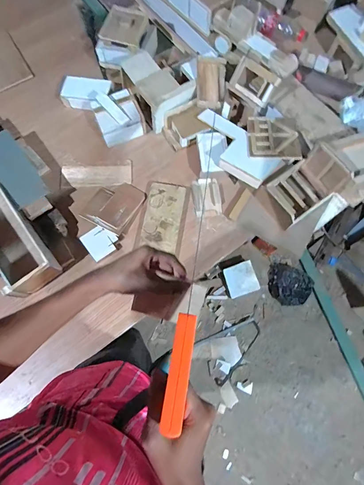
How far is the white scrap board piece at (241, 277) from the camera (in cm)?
139.9
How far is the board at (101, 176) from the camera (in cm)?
78.5
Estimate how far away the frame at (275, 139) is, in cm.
74.3
